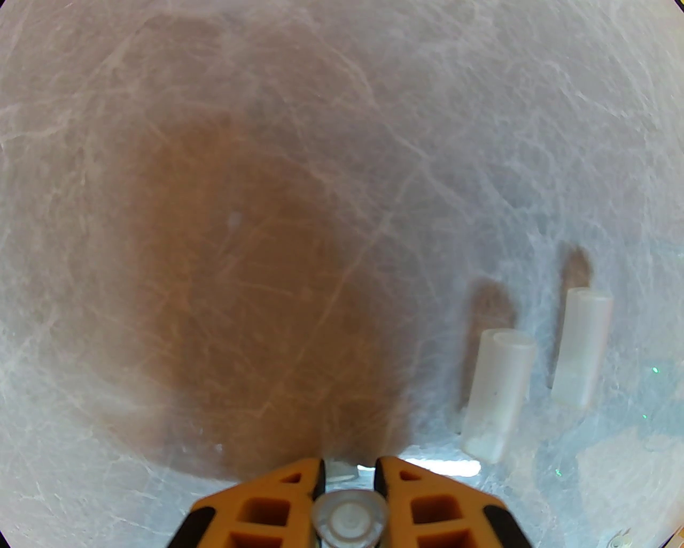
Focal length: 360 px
| claw tip to the small translucent whitish plastic cap near <350, 518> distance | 3.4 cm |
